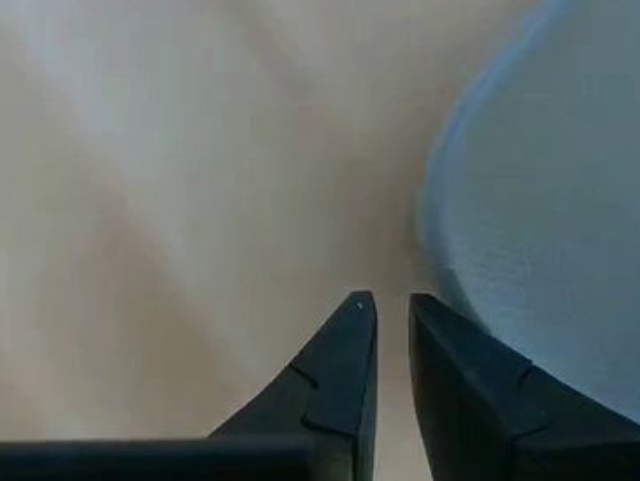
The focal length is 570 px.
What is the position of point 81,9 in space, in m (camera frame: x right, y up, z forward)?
(-0.050, 0.049, 0.120)

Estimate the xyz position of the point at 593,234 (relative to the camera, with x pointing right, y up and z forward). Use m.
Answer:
(0.049, 0.001, 0.099)

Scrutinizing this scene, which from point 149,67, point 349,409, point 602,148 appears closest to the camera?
point 349,409

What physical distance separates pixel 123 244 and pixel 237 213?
0.025 meters

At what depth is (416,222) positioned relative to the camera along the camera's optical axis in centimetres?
11.5

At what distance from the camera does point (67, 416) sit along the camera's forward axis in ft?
0.412

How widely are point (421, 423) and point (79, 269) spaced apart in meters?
0.077

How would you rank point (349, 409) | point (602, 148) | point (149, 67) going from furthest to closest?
point (149, 67) > point (602, 148) > point (349, 409)

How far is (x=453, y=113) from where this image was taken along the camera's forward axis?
0.359ft

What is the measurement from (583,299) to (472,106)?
0.133ft

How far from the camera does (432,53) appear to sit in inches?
4.41

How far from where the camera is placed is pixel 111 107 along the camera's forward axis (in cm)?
12.0

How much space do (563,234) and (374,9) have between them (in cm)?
5.8

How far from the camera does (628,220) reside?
0.098m

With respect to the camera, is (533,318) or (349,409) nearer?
(349,409)

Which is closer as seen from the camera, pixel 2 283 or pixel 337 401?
pixel 337 401

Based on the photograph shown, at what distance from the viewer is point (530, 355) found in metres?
0.102

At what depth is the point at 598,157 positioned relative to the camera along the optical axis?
9.8 cm

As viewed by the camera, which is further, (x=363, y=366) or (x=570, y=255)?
(x=570, y=255)

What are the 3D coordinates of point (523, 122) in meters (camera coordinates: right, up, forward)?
(0.037, 0.021, 0.100)

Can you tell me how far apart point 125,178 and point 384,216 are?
0.180 feet

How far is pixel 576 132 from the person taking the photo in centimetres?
9.9
